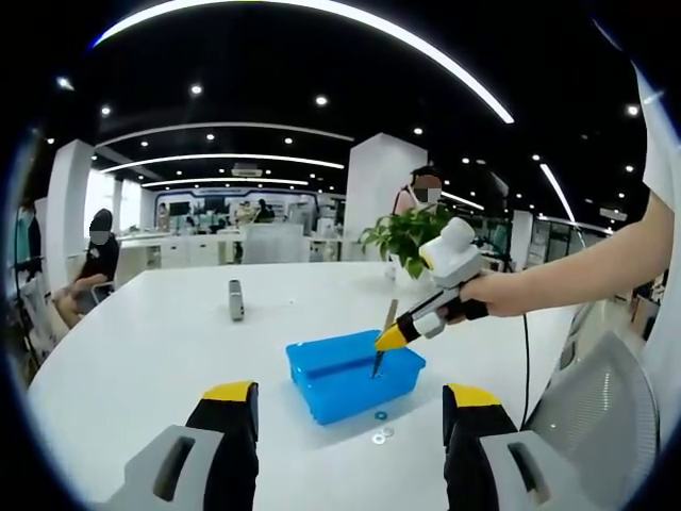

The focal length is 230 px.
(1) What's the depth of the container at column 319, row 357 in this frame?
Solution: 0.33 meters, roughly.
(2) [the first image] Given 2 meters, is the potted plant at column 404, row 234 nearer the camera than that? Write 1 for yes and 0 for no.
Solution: 1
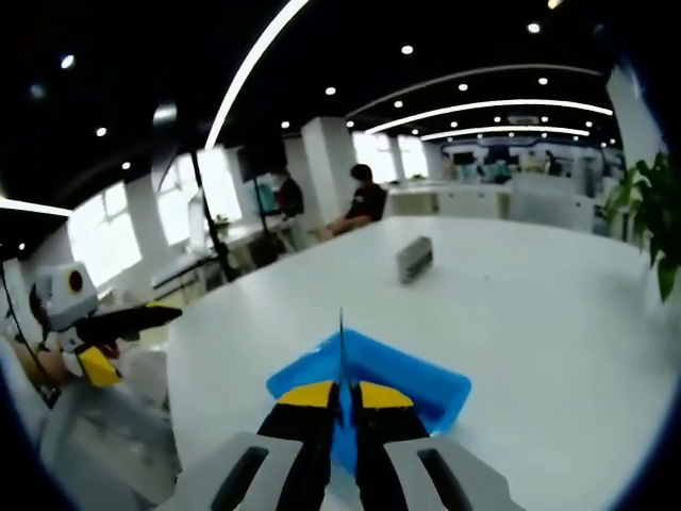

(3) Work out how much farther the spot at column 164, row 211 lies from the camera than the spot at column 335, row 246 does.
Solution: Something like 2.00 meters.
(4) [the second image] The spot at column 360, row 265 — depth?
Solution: 0.61 meters or so.
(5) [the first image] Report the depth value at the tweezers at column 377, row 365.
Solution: It's 0.32 meters away.
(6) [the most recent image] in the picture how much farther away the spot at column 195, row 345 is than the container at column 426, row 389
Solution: Close to 0.19 meters.
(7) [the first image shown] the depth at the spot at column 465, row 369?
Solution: 0.35 meters from the camera.
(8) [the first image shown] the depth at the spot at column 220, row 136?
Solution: Looks like 3.06 meters.
